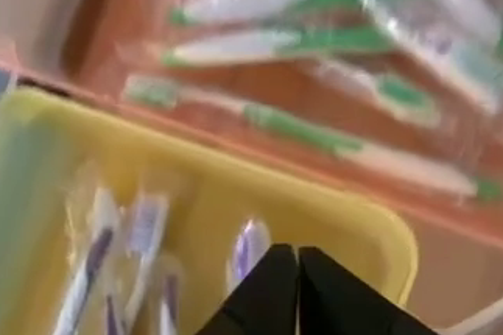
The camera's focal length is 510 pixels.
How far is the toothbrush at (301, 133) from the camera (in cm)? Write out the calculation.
True size ≈ 18.0 cm
Endpoints: (128, 82), (502, 193)
Apparent size = √((502 − 128)² + (193 − 82)²) = 390 px
Distance = focal length × true size ÷ apparent size = 510 × 18.0 ÷ 390 = 23.5 cm
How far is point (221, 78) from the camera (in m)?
0.245
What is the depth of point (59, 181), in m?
0.254
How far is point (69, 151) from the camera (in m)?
0.251
